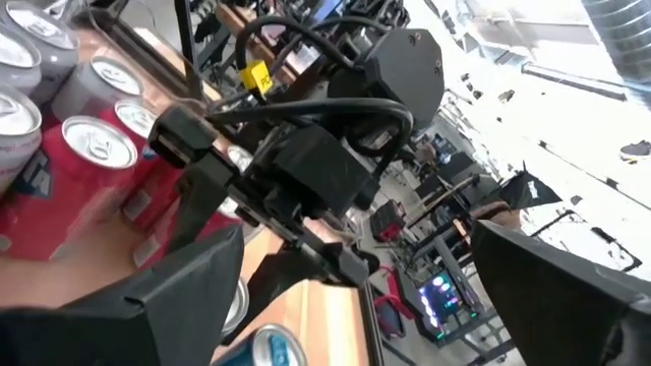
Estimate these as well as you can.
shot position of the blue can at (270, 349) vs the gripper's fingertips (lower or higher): lower
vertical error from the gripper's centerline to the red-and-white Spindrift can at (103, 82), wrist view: up by 3.5 cm
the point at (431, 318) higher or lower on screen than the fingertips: lower
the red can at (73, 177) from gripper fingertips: 23.3 cm
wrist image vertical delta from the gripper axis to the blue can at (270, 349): down by 4.0 cm
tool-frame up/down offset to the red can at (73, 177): down by 2.5 cm
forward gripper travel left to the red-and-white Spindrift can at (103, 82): 23.5 cm
